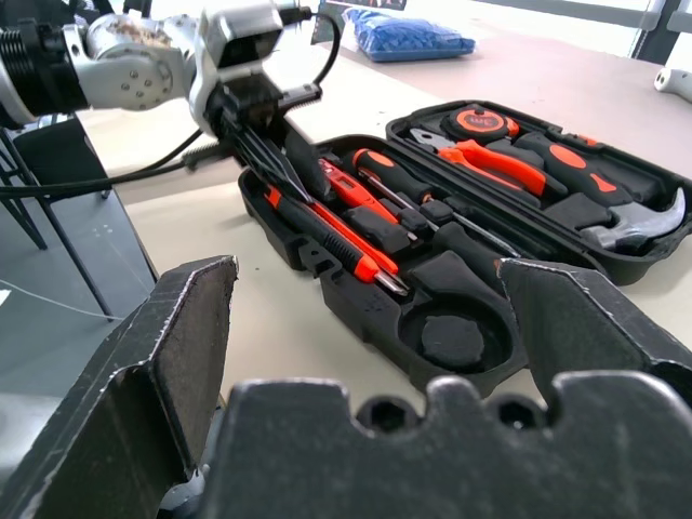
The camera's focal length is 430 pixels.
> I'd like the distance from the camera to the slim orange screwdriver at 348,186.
33.1cm.
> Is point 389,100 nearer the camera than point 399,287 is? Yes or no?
No.
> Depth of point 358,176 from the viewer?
35.7cm.
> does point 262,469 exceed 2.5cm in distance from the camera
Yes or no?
Yes.
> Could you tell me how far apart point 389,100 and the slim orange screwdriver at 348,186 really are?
26.1cm.
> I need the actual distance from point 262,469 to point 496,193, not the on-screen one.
30.2cm.
